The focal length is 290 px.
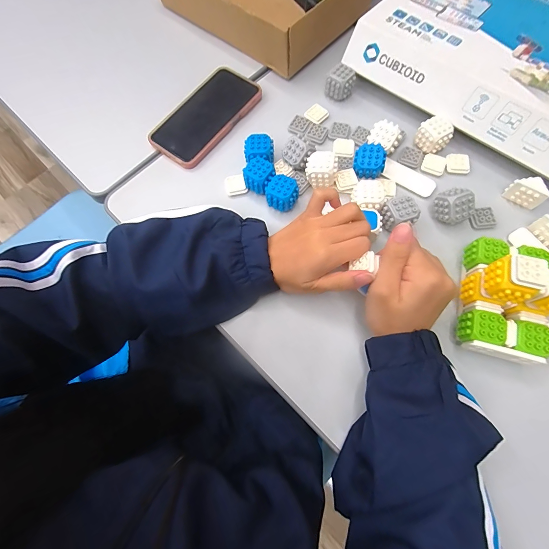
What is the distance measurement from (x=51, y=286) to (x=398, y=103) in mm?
497

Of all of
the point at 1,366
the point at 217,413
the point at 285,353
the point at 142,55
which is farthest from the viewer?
the point at 142,55

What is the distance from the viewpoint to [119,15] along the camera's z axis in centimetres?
86.1

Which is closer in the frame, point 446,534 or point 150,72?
point 446,534

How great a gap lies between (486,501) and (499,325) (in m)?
0.15

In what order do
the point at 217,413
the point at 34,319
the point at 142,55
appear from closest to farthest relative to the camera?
the point at 34,319
the point at 217,413
the point at 142,55

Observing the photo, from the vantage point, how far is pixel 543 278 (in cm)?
24.2

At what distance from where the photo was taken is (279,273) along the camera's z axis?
30.5cm

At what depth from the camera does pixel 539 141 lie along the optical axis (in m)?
0.34

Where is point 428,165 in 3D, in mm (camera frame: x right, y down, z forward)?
(201, -143, 384)

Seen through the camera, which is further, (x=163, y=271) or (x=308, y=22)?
(x=308, y=22)

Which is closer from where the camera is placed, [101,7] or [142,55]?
[101,7]

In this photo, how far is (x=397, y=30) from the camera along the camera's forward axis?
382mm

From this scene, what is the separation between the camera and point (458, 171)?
37.9 centimetres

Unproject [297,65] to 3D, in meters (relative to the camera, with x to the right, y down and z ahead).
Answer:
(0.035, -0.314, 0.442)

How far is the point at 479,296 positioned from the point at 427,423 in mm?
140

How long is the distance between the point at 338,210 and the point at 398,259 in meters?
0.07

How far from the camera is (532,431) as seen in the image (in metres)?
0.28

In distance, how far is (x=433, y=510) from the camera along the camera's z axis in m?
0.22

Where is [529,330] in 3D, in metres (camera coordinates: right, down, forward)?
(0.240, 0.052, 0.276)

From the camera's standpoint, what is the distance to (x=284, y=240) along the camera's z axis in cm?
30.7

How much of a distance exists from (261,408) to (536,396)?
0.29 m

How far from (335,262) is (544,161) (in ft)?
0.96
